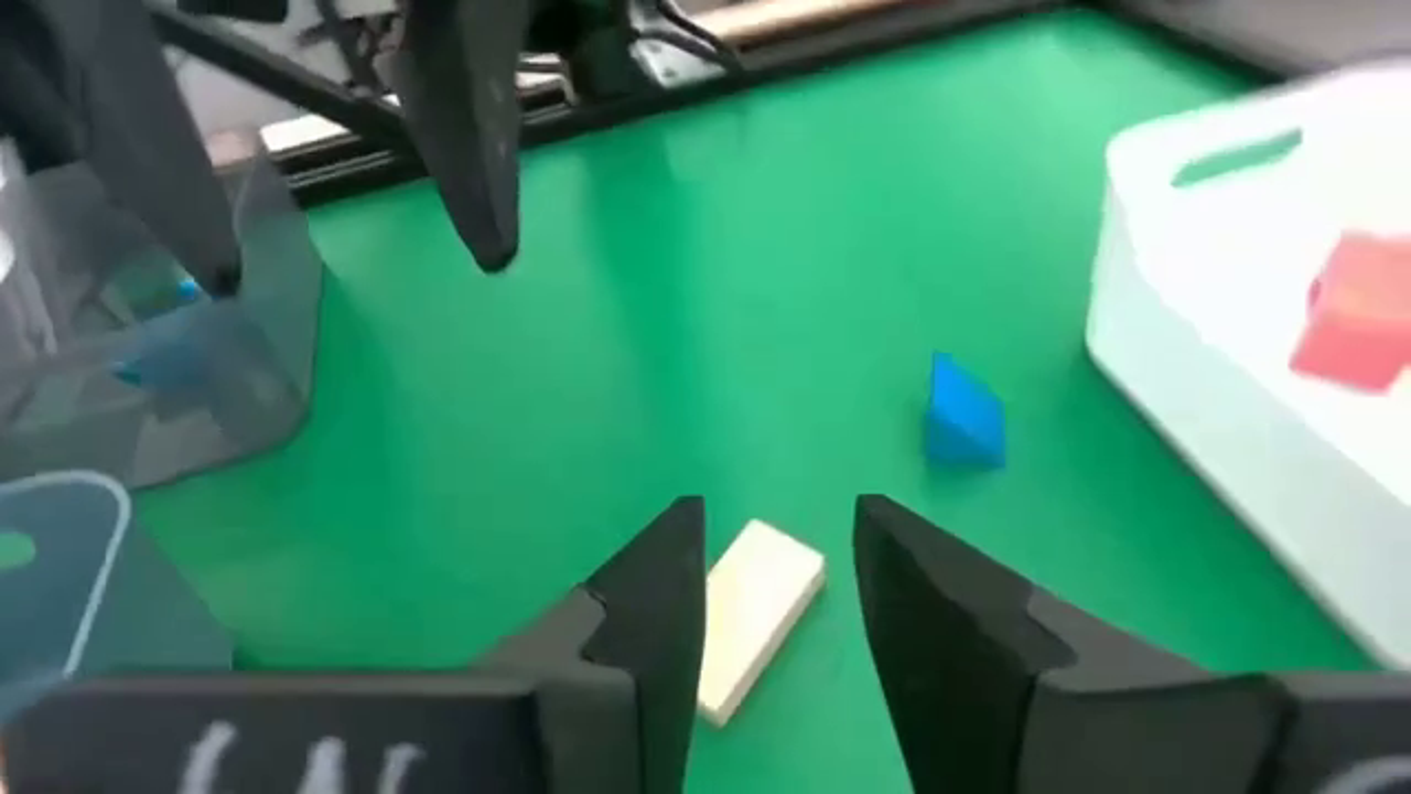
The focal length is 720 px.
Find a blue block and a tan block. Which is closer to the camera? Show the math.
Blue block: pixel (966, 415), depth ≈ 26.3 cm
Tan block: pixel (750, 607), depth ≈ 23.2 cm
Comparison: 23.2 < 26.3
Answer: tan block
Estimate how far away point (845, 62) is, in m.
0.512
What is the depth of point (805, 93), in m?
0.492
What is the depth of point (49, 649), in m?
0.243
